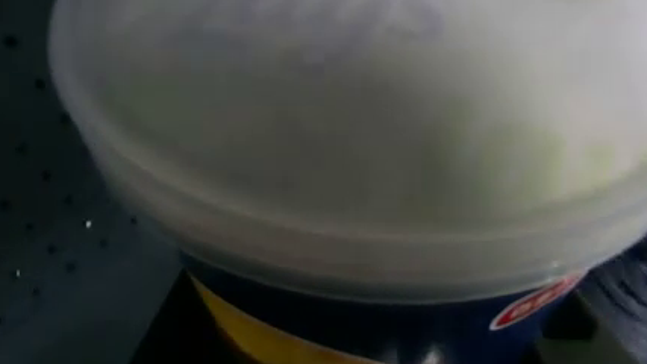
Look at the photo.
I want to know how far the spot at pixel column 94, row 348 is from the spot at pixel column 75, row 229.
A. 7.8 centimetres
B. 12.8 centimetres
A

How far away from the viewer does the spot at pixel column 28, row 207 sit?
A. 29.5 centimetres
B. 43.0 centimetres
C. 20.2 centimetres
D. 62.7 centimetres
A

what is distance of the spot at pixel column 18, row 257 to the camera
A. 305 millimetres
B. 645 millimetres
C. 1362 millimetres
A

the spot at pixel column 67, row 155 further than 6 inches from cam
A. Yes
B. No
A

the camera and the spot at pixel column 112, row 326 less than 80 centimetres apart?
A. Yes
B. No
A

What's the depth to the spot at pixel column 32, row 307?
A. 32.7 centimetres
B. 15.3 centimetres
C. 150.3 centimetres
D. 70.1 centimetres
A

